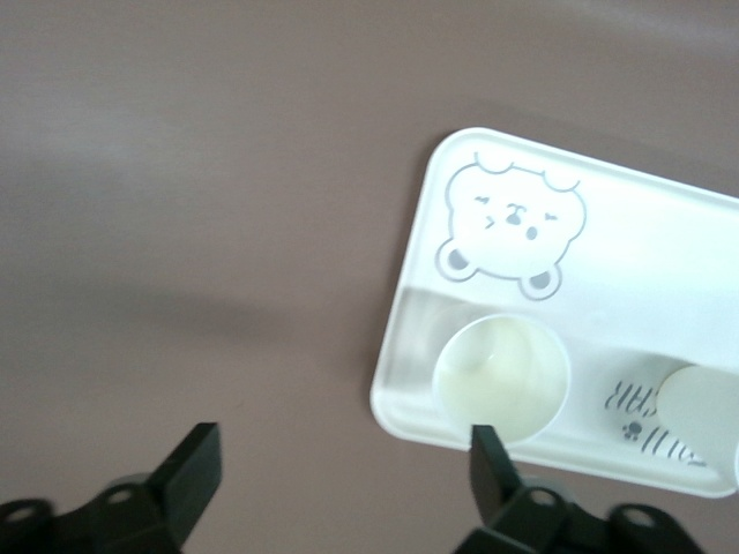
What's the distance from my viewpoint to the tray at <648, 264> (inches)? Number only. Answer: 12.7
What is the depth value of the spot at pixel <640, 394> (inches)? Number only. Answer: 13.3
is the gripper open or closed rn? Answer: The gripper is open, with a wide gap between its two black fingers.
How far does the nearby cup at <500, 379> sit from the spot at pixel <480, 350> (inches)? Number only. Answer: 1.0
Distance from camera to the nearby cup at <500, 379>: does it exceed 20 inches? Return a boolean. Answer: false
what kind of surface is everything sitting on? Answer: It's a plain, smooth-looking brownish-grey surface.
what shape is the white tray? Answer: rectangular with rounded corners
